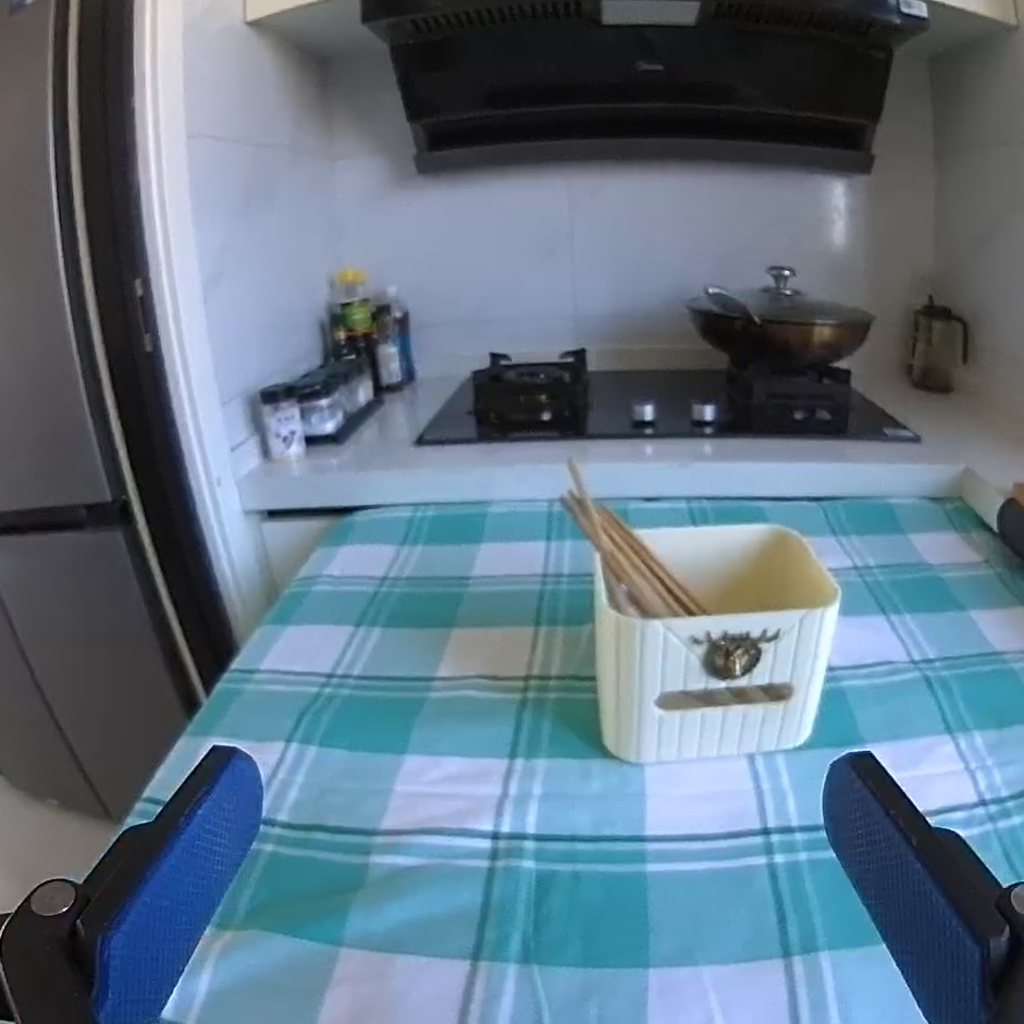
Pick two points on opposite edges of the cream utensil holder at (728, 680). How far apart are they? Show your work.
True size ≈ 16.1 cm
Edge pixels: (595, 648), (833, 637)
Size in pixels = √((833 − 595)² + (648 − 637)²) = 238 px
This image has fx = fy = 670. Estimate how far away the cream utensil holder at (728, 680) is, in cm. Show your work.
Distance = focal length × true size / size in pixels = 670 × 16.1 / 238 = 45.3 cm
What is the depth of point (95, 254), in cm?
66.8
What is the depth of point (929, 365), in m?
1.157
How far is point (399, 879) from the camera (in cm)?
38.5
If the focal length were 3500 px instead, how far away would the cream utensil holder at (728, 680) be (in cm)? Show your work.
Distance = focal length × true size / size in pixels = 3500 × 16.1 / 238 = 236.8 cm
